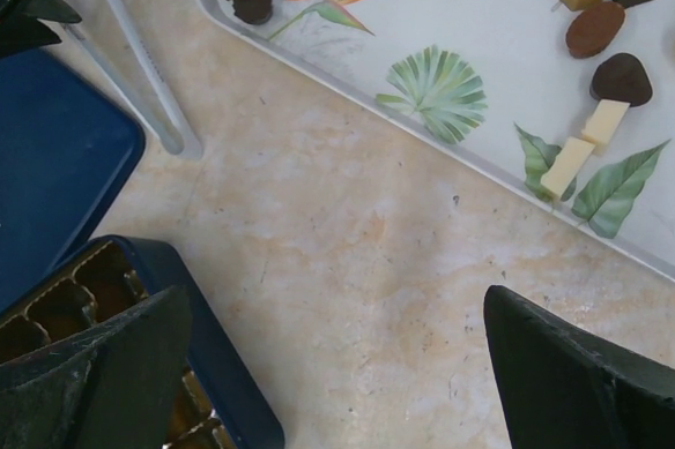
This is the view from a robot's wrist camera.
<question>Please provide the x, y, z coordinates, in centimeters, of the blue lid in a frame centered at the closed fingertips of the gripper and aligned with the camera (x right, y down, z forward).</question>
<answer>(-26.6, -6.7, 24.9)</answer>
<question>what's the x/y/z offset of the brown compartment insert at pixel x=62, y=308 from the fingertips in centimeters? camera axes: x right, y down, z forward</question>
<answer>(-19.0, 3.5, 18.6)</answer>
